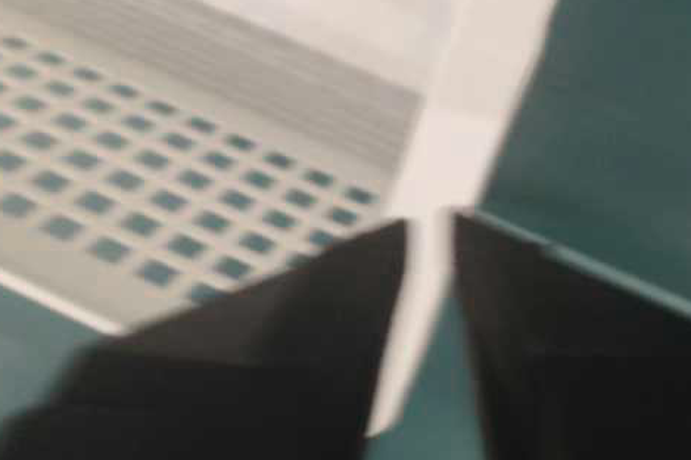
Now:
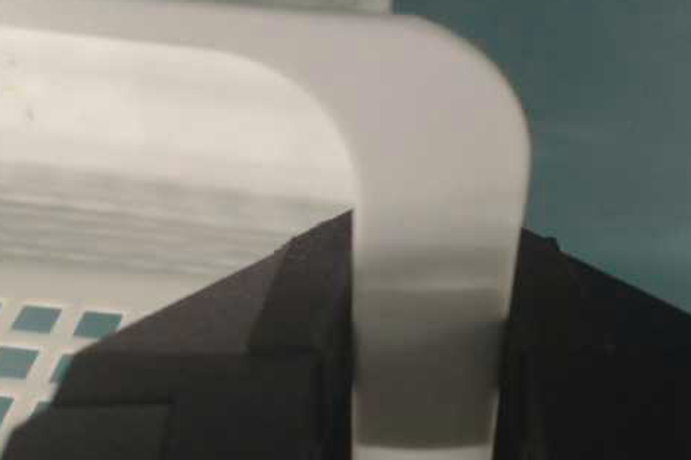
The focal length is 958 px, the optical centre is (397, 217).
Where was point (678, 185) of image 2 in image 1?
[666, 177]
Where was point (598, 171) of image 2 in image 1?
[607, 150]
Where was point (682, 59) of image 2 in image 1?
[690, 77]
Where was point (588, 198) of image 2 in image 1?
[594, 170]
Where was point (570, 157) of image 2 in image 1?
[588, 132]
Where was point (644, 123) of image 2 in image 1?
[650, 120]
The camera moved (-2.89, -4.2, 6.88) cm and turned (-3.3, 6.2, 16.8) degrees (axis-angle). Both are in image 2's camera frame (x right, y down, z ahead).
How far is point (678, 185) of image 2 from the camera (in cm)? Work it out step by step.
Same point in image 1: (666, 177)
Lens distortion: small
Corrected for the turn = (666, 177) rotated by (3.3, -6.2, -16.8) degrees = (529, 64)
Parallax in x = 529 − 678 = -149 px
Pixels from centre = 529 − 397 = 132 px
Depth = (focal length × move right − pixels from centre × move ahead) / parallax = (958 × (-2.89) − 132 × 6.88) / (-149) = (-2768.62 − 908.16) / (-149) = -3676.78 / (-149) = 24.7 cm
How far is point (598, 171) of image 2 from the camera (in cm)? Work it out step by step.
Same point in image 1: (607, 150)
Lens distortion: small
Corrected for the turn = (607, 150) rotated by (3.3, -6.2, -16.8) degrees = (467, 54)
Parallax in x = 467 − 598 = -131 px
Pixels from centre = 467 − 397 = 70 px
Depth = (focal length × move right − pixels from centre × move ahead) / parallax = (958 × (-2.89) − 70 × 6.88) / (-131) = (-2768.62 − 481.6) / (-131) = -3250.22 / (-131) = 24.8 cm
